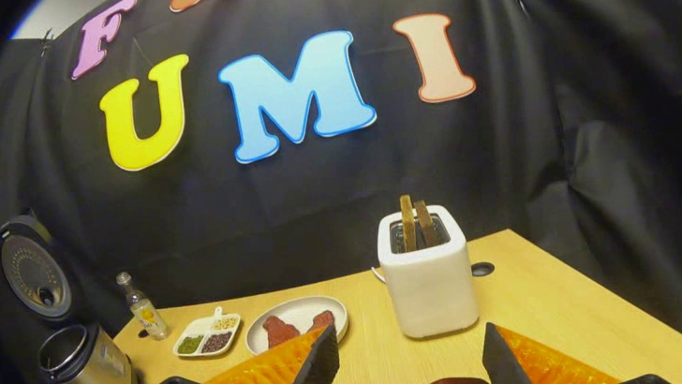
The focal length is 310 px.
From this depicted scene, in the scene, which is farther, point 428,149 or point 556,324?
point 428,149

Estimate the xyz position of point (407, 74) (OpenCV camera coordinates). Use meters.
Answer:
(0.153, -0.337, 0.690)

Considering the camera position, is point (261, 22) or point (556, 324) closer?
point (556, 324)

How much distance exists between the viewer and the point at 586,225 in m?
0.580

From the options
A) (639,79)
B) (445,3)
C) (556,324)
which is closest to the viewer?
(556,324)

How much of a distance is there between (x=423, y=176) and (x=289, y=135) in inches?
13.71

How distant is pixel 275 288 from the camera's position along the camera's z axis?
768mm

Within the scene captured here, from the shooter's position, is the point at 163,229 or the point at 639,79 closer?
the point at 639,79

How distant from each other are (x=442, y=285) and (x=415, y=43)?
0.664m

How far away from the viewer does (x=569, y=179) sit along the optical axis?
62.7 cm

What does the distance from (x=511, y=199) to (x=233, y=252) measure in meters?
0.756

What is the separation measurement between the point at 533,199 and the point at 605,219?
212 mm

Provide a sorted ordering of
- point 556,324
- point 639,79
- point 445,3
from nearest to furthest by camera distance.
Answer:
point 556,324 → point 639,79 → point 445,3

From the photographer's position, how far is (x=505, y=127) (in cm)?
67.7

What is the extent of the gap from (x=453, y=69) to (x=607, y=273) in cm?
75.4

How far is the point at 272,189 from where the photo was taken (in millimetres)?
734

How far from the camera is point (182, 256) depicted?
0.751 meters

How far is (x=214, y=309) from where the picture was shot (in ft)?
2.223

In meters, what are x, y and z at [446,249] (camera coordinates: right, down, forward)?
(0.127, 0.081, 0.346)

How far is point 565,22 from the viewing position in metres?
0.504

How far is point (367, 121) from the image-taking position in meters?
0.707

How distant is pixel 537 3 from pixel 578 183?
2.026 ft

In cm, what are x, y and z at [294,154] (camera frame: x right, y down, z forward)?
(-11.5, -10.3, 72.2)
